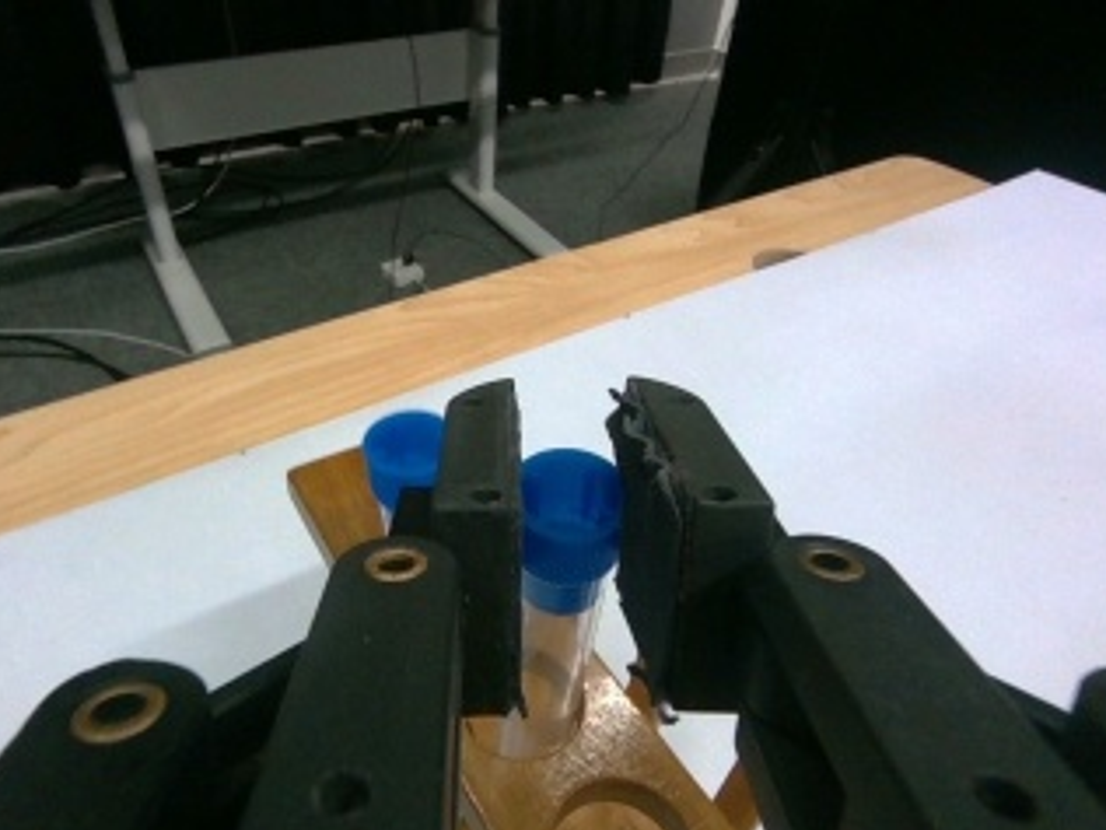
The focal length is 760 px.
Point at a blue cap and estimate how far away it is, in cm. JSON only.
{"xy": [572, 481], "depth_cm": 9.8}
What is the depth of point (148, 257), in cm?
161.6
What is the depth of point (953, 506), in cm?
29.7
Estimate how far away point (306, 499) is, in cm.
17.2
